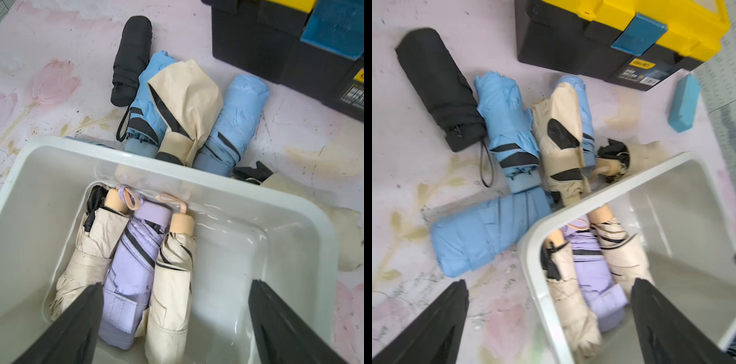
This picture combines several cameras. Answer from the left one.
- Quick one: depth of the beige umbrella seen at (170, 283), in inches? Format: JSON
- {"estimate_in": 8.9}
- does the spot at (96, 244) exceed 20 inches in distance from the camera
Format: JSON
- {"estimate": false}
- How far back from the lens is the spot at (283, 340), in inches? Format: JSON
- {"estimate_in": 2.8}
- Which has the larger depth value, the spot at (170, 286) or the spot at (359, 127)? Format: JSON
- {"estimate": "spot at (359, 127)"}
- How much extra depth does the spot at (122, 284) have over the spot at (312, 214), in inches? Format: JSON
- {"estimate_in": 4.0}
